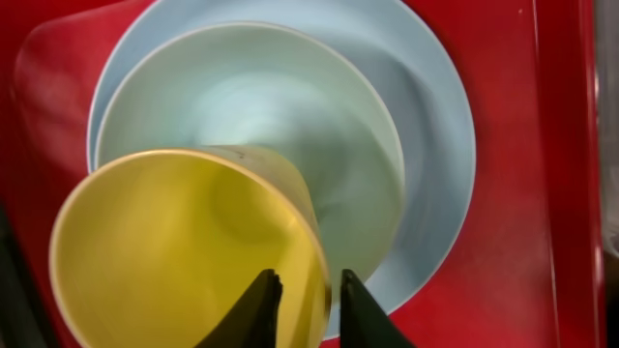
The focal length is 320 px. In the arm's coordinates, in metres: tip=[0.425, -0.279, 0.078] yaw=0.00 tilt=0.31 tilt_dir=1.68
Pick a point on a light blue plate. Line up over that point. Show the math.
Light blue plate: at (372, 29)
Going straight down, the gripper lands at: (313, 216)
Offset right in the image ≈ 0.027 m
Offset up in the image ≈ 0.095 m
Image right, in the arm's axes = (cos(yaw), sin(yaw)) = (cos(0.00), sin(0.00)) = (1.000, 0.000)
Image up, in the arm's axes = (-sin(yaw), cos(yaw)) = (0.000, 1.000)
Move = offset right × image right + offset up × image up = 0.027 × (1.000, 0.000) + 0.095 × (0.000, 1.000) = (0.027, 0.095) m
New position = tip + move = (0.425, -0.279) + (0.027, 0.095) = (0.452, -0.184) m
Distance to move = √(0.027² + 0.095²) = 0.099 m
Lined up before the move (within 0.02 m)? 0.099 ≥ 0.02, so no
